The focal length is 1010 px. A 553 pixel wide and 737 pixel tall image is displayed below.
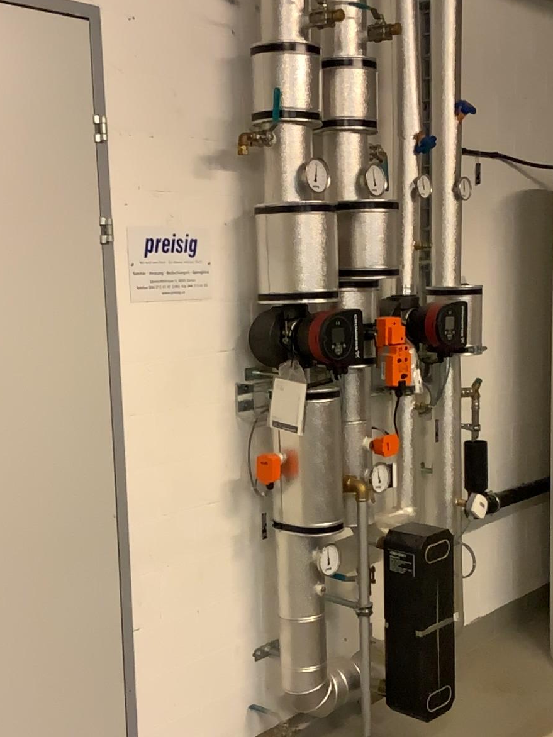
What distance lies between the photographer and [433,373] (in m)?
3.34

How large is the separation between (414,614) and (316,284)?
42.0 inches

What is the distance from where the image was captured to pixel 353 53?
3.03 m

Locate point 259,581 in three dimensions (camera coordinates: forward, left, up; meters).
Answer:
(3.16, 0.05, -0.67)

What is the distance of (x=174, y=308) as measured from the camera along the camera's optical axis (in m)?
2.85

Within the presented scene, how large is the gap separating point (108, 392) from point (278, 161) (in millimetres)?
812

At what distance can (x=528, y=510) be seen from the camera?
426cm

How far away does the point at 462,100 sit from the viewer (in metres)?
3.83

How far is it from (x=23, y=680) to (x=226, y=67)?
1.76 metres

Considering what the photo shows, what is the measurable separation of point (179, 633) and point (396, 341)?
1.08 m

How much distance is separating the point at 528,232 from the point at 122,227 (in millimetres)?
2017

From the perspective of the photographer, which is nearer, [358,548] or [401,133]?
[358,548]

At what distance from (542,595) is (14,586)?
2.57 metres

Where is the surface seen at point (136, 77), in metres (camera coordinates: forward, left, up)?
(2.69, 0.36, 0.76)

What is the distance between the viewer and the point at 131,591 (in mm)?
2725

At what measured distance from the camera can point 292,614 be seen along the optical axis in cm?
324

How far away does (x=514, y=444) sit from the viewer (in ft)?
13.5

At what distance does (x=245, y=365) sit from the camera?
3016 millimetres

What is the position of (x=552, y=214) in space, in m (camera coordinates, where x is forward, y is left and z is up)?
(3.85, -1.06, 0.60)
